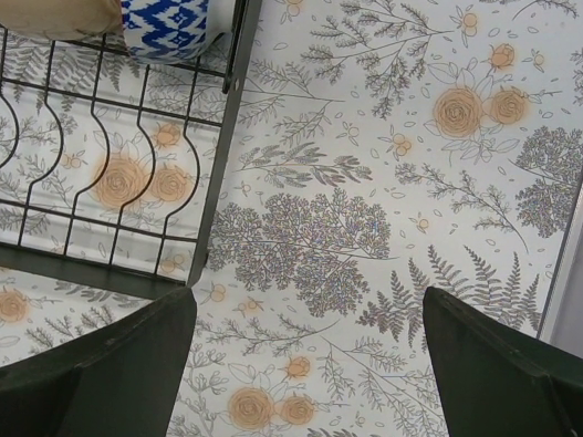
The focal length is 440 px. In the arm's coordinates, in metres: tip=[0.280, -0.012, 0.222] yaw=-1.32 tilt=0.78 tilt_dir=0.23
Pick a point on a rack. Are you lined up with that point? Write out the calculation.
Rack: pixel (10, 211)
Where the gripper would land if lowered straight down: (307, 240)
Error right in the picture ≈ -0.245 m
Error up in the picture ≈ 0.024 m
Picture right, in the arm's axes = (cos(yaw), sin(yaw)) = (cos(-1.32), sin(-1.32)) = (0.248, -0.969)
Picture up, in the arm's axes = (-sin(yaw), cos(yaw)) = (0.969, 0.248)
Move = error right × picture right + error up × picture up = -0.245 × (0.248, -0.969) + 0.024 × (0.969, 0.248) = (-0.038, 0.243) m
New position = tip + move = (0.280, -0.012) + (-0.038, 0.243) = (0.242, 0.231) m
Distance to move = √((-0.038)² + 0.243²) = 0.246 m
Lined up (within 0.02 m)? 0.246 ≥ 0.02, so no
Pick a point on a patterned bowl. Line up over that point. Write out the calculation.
Patterned bowl: pixel (175, 10)
Where the gripper would land if lowered straight down: (307, 240)
Error right in the picture ≈ -0.074 m
Error up in the picture ≈ 0.140 m
Picture right, in the arm's axes = (cos(yaw), sin(yaw)) = (cos(-1.32), sin(-1.32)) = (0.248, -0.969)
Picture up, in the arm's axes = (-sin(yaw), cos(yaw)) = (0.969, 0.248)
Move = error right × picture right + error up × picture up = -0.074 × (0.248, -0.969) + 0.140 × (0.969, 0.248) = (0.117, 0.106) m
New position = tip + move = (0.280, -0.012) + (0.117, 0.106) = (0.397, 0.094) m
Distance to move = √(0.117² + 0.106²) = 0.158 m
Already lined up (within 0.02 m)? 0.158 ≥ 0.02, so no
